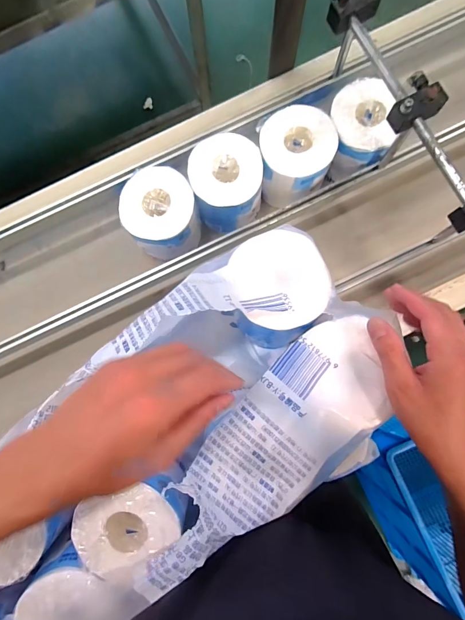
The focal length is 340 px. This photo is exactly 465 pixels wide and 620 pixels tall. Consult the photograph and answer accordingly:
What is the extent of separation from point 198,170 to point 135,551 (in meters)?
0.49

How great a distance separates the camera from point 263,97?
68.5 cm

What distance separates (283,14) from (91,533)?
75.4 cm

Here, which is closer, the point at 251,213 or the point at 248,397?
the point at 248,397

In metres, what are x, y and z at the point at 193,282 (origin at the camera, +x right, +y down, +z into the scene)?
(-0.040, -0.027, 0.348)

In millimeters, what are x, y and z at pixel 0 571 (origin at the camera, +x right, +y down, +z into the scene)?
(-240, 271, 329)

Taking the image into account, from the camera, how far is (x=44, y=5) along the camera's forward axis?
905 mm

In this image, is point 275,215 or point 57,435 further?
point 275,215

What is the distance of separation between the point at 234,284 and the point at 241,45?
1.93 meters

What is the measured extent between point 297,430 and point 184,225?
329 mm

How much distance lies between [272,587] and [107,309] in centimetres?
43.6

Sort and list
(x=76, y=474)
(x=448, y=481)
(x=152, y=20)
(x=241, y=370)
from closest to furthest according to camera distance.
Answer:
(x=76, y=474) < (x=448, y=481) < (x=241, y=370) < (x=152, y=20)

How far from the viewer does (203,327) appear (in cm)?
47.5

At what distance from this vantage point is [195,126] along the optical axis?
68.7cm

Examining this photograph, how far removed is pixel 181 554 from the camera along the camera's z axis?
0.29 metres

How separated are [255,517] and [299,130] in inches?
20.15

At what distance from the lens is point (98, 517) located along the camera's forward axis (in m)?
0.34

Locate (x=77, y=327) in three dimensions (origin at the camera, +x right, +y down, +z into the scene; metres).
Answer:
(-0.258, 0.029, 0.556)

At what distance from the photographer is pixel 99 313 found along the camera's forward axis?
1.812ft

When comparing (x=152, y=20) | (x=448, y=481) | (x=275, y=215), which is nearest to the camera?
(x=448, y=481)

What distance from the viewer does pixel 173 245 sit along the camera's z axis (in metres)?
0.53

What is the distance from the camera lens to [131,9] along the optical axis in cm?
172.7

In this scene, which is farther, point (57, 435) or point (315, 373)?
point (315, 373)
